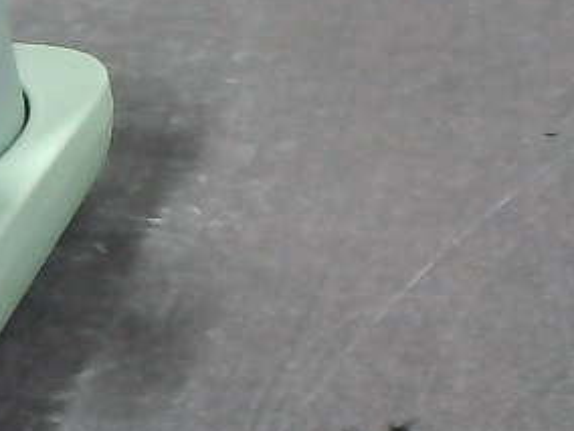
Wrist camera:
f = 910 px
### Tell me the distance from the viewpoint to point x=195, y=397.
29.8 cm

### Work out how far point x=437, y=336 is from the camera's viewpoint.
31.6 cm

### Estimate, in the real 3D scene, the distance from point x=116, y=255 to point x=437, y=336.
13.4 cm

